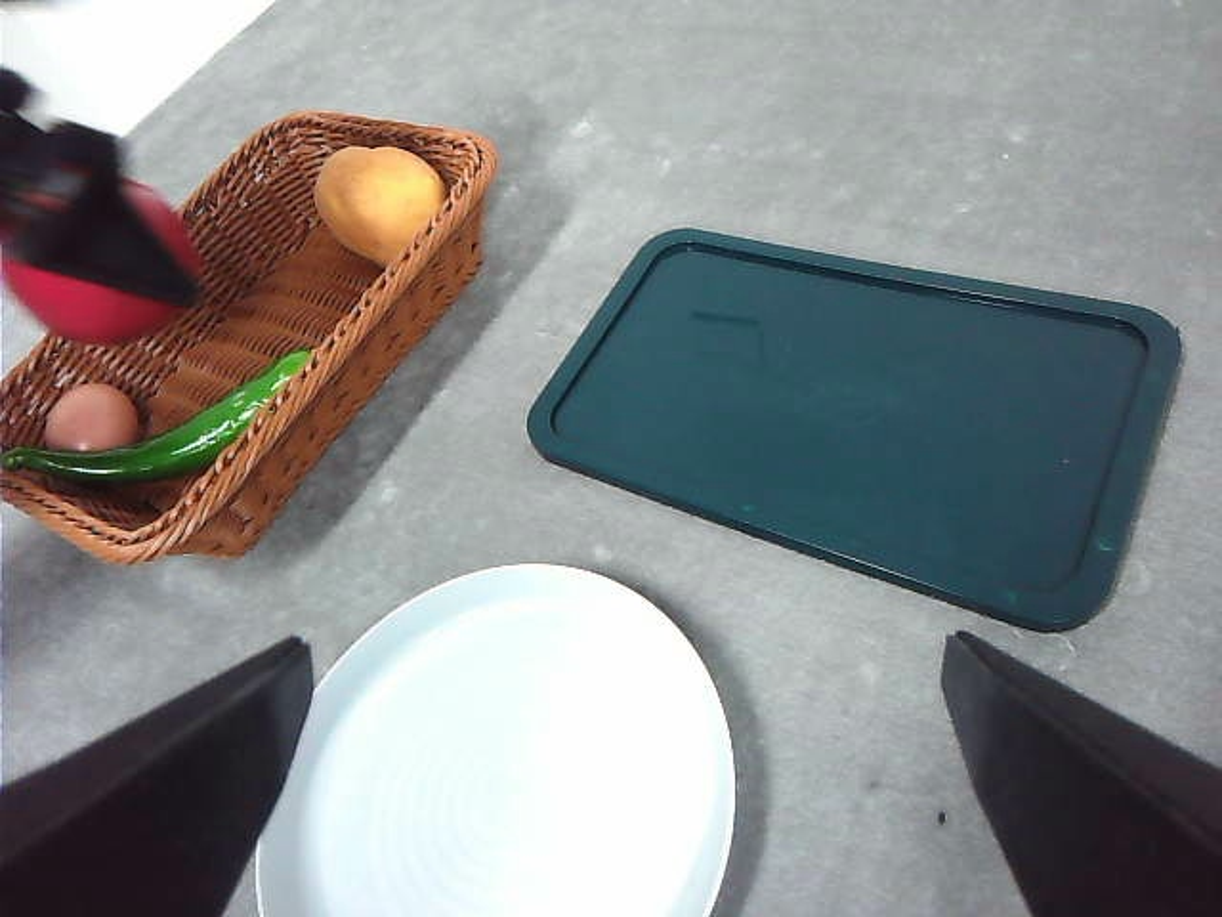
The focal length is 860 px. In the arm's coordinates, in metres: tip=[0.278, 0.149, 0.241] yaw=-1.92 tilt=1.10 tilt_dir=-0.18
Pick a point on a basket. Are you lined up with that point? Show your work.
Basket: at (411, 258)
Where the gripper would land if lowered straight down: below the image
Gap right in the image ≈ -0.153 m
Gap up in the image ≈ 0.303 m
Image right, in the arm's axes = (cos(yaw), sin(yaw)) = (cos(-1.92), sin(-1.92)) = (-0.342, -0.940)
Image up, in the arm's axes = (-sin(yaw), cos(yaw)) = (0.940, -0.342)
Move = gap right × image right + gap up × image up = -0.153 × (-0.342, -0.940) + 0.303 × (0.940, -0.342) = (0.337, 0.040) m
New position = tip + move = (0.278, 0.149) + (0.337, 0.040) = (0.615, 0.189) m
Distance to move = √(0.337² + 0.040²) = 0.339 m
Lined up (within 0.02 m)? 0.339 ≥ 0.02, so no
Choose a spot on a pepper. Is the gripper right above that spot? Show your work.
Pepper: at (174, 446)
Where the gripper would land if lowered straight down: below the image
Gap right in the image ≈ -0.286 m
Gap up in the image ≈ 0.229 m
Image right, in the arm's axes = (cos(yaw), sin(yaw)) = (cos(-1.92), sin(-1.92)) = (-0.342, -0.940)
Image up, in the arm's axes = (-sin(yaw), cos(yaw)) = (0.940, -0.342)
Move = gap right × image right + gap up × image up = -0.286 × (-0.342, -0.940) + 0.229 × (0.940, -0.342) = (0.313, 0.191) m
New position = tip + move = (0.278, 0.149) + (0.313, 0.191) = (0.591, 0.340) m
Distance to move = √(0.313² + 0.191²) = 0.367 m
Lined up (within 0.02 m)? 0.367 ≥ 0.02, so no
